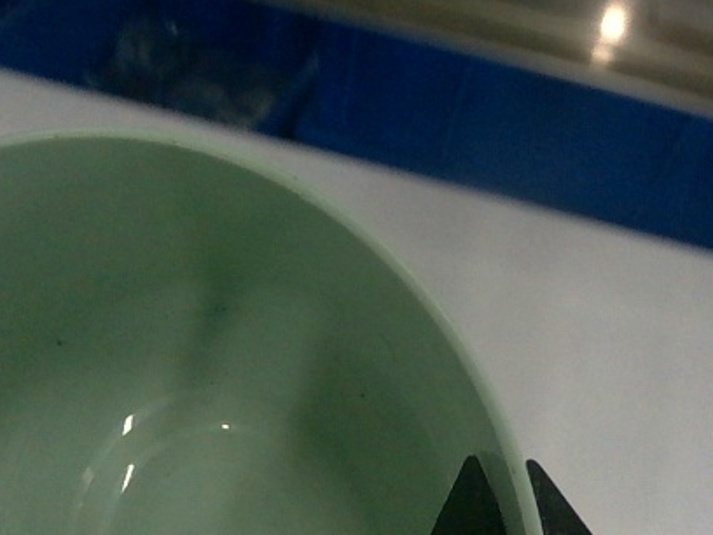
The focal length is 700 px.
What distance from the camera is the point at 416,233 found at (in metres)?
0.328

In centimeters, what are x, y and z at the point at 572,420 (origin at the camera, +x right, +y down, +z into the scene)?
(8.6, 6.1, 26.8)

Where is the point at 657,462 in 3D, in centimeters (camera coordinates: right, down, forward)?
(11.7, 7.6, 25.7)

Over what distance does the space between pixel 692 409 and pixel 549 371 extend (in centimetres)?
6.1

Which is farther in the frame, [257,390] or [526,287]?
[526,287]

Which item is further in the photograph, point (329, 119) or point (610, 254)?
point (329, 119)

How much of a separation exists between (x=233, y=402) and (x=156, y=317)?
0.020 meters

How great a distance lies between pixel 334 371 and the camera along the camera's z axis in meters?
0.114

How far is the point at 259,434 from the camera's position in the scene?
0.127 metres

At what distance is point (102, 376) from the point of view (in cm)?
12.9

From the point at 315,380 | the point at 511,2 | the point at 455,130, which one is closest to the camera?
the point at 315,380

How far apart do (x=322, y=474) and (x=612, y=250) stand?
245 millimetres

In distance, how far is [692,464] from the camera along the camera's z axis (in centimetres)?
25.6

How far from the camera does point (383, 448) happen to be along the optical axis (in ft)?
0.364

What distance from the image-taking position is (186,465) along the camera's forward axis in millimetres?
129

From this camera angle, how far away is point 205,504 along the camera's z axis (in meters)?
0.126

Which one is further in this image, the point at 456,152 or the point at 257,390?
the point at 456,152

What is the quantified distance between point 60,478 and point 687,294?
0.275m

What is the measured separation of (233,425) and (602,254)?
9.52 inches

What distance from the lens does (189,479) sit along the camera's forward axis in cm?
12.8

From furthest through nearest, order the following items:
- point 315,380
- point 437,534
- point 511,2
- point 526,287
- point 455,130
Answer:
point 455,130, point 526,287, point 511,2, point 315,380, point 437,534

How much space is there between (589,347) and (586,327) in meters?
0.010

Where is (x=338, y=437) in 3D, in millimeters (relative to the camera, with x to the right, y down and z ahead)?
(-3, 29, 118)
